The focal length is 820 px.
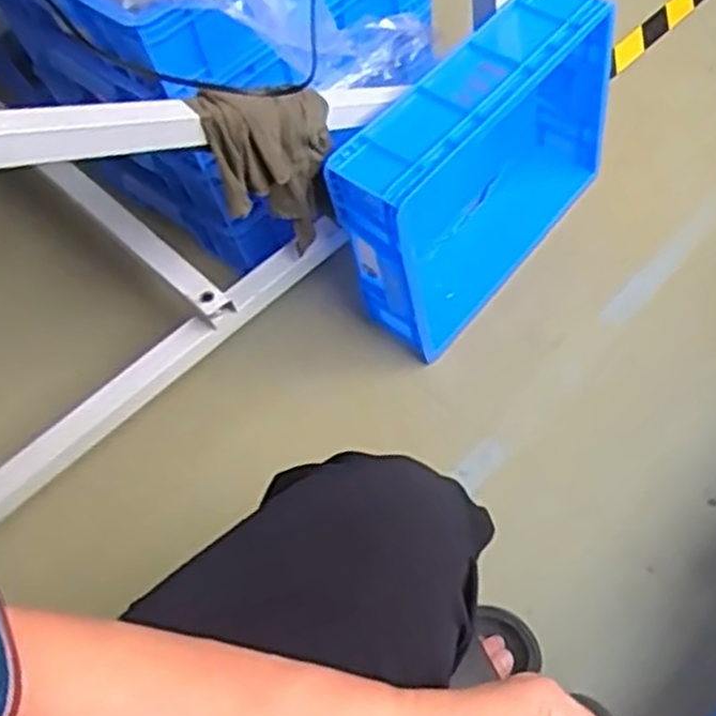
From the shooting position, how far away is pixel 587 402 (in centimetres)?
97.9

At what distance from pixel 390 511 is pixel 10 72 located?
110.5 cm

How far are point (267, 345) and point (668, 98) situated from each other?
740 millimetres

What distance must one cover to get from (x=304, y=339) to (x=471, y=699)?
2.252ft

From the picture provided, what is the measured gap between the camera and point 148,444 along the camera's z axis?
989mm

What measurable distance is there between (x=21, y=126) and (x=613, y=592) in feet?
2.295

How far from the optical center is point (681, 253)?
1.073 metres

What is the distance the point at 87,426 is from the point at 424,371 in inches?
14.89

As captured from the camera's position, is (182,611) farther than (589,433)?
No

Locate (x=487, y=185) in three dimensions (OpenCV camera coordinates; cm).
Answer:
(18.9, -24.4, 113.8)

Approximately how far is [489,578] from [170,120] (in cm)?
54.2

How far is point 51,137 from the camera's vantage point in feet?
2.231

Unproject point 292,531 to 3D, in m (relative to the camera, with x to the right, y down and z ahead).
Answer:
(-0.033, 0.104, 0.521)

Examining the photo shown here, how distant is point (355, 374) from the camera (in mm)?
1056

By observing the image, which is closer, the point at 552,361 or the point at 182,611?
the point at 182,611

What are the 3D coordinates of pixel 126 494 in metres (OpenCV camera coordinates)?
(-0.234, 0.147, 0.974)

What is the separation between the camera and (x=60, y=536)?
95.4 cm

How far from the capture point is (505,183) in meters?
1.145

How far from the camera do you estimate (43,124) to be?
680 mm

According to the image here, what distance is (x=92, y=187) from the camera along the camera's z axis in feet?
3.589
